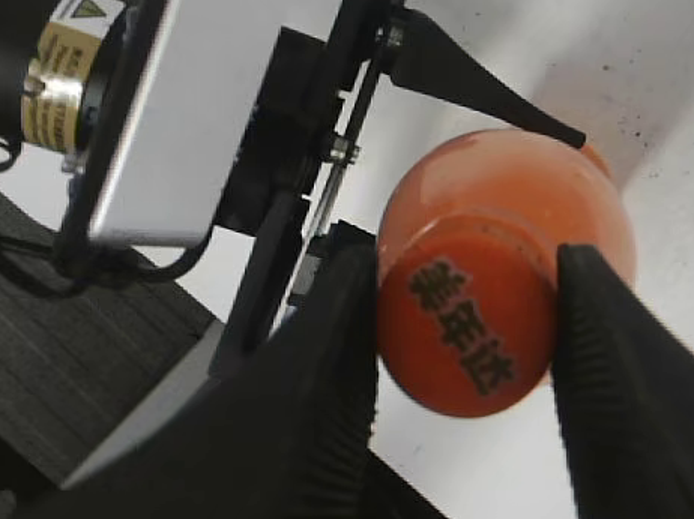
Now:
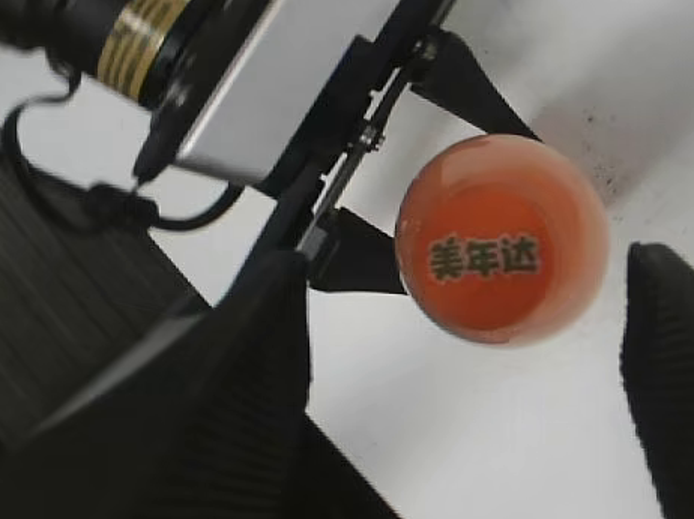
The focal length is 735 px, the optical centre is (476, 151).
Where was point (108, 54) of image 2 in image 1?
[29, 116]
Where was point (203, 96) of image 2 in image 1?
[103, 163]
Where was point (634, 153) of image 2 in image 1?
[660, 96]
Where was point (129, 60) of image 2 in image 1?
[53, 118]
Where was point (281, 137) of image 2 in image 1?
[208, 192]
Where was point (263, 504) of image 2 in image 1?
on the gripper
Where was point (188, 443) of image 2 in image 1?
on the gripper
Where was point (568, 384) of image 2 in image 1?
hidden
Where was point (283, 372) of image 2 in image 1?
on the gripper
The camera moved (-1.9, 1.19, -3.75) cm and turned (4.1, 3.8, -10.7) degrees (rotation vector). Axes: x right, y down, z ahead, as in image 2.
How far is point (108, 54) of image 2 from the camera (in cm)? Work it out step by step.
In image 1: (29, 116)
Lens distortion: small
Without the rotation = (29, 116) rotated by (-4.1, -3.8, 10.7) degrees = (-28, 78)
Parallax in x = -28 − 108 = -136 px
Pixels from centre = -28 − 476 = -504 px
Depth = (focal length × move right − pixels from centre × move ahead) ÷ parallax = (735 × (-1.9) − (-504) × (-3.75)) ÷ (-136) = (-1396.5 − 1890) ÷ (-136) = -3286.5 ÷ (-136) = 24.2 cm
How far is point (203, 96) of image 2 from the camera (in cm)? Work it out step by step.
In image 1: (103, 163)
Lens distortion: small
Without the rotation = (103, 163) rotated by (-4.1, -3.8, 10.7) degrees = (39, 140)
Parallax in x = 39 − 203 = -164 px
Pixels from centre = 39 − 476 = -437 px
Depth = (focal length × move right − pixels from centre × move ahead) ÷ parallax = (735 × (-1.9) − (-437) × (-3.75)) ÷ (-164) = (-1396.5 − 1638.75) ÷ (-164) = -3035.25 ÷ (-164) = 18.5 cm
